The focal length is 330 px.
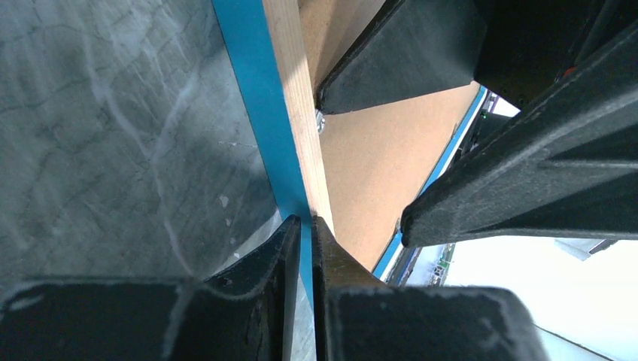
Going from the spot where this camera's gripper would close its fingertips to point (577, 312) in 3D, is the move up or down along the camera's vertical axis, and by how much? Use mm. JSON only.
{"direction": "down", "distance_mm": 735}

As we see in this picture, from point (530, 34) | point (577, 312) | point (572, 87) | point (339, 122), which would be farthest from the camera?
point (577, 312)

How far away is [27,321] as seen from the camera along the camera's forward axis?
31mm

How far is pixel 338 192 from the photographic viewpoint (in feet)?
0.642

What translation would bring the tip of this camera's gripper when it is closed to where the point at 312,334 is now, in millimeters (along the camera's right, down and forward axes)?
(2, 99, 100)

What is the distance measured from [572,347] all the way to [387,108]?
2.536m

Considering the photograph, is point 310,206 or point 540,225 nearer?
point 540,225

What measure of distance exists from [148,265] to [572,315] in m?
2.473

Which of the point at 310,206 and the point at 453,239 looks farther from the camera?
the point at 310,206

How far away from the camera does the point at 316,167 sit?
133mm

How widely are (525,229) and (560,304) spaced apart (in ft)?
7.779

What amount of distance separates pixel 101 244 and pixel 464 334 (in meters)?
0.094

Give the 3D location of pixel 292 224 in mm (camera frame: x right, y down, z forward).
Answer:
(-10, 16, 126)

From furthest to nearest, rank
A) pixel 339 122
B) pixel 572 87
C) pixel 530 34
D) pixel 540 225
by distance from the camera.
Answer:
pixel 339 122 > pixel 530 34 > pixel 540 225 > pixel 572 87

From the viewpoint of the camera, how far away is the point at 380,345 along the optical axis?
0.098 ft

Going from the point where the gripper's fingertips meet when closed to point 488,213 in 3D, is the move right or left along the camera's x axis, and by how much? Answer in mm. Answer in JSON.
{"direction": "right", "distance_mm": 49}

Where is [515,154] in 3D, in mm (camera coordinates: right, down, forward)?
(41, -6, 67)

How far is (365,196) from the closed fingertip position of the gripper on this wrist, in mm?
95

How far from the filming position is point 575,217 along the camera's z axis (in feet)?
0.281

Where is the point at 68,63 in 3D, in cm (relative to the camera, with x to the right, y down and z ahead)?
(-5.4, -2.6, 7.0)

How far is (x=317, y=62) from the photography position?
0.134 meters

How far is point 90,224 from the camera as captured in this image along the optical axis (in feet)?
0.278

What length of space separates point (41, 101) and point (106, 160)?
1.9 centimetres

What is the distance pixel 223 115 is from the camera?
11.1cm

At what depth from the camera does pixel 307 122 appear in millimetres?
117

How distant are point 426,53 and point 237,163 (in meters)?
0.092

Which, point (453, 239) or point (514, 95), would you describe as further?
point (514, 95)
